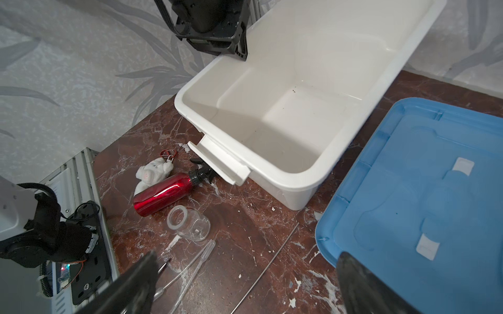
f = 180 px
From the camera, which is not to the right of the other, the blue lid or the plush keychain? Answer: The plush keychain.
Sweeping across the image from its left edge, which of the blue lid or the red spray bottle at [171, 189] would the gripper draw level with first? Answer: The red spray bottle.
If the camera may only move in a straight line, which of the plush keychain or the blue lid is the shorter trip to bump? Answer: The blue lid.
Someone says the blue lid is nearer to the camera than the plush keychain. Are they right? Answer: Yes.
